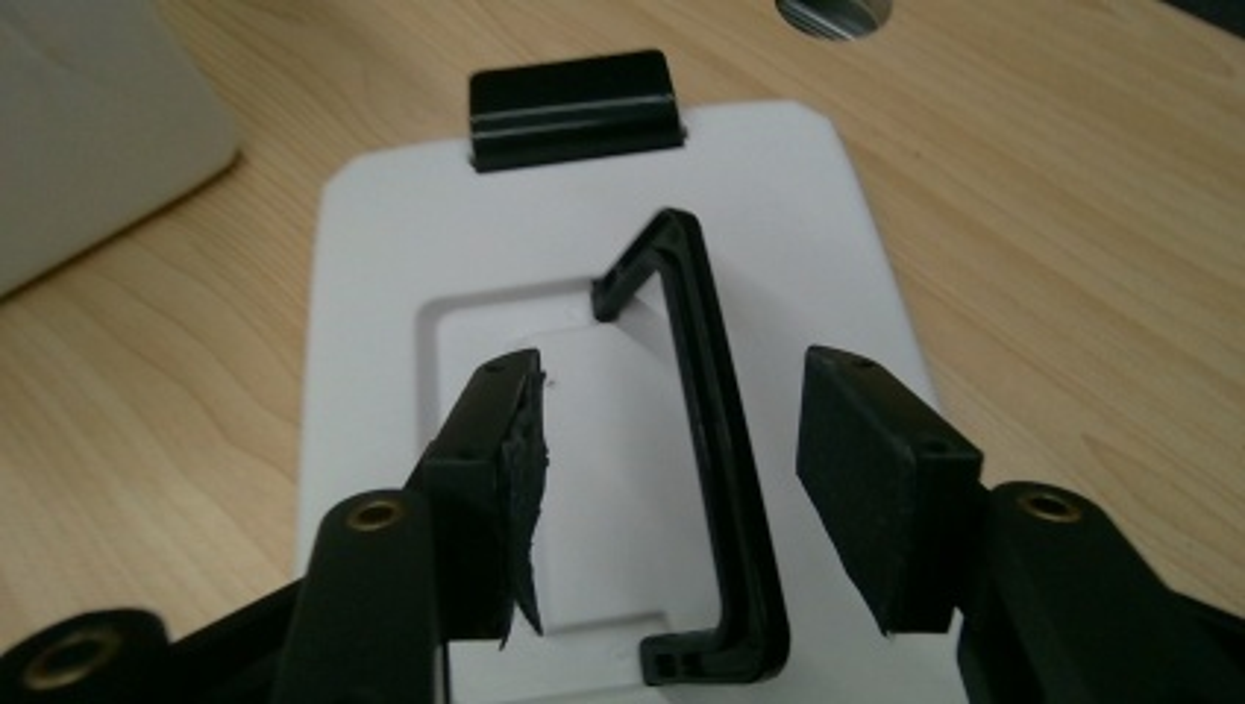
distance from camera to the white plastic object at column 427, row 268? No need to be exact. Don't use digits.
Nineteen centimetres.
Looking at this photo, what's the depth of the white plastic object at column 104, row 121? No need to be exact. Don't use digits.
Twenty centimetres.
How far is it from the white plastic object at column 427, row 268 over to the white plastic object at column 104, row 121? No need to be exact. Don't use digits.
Eleven centimetres.
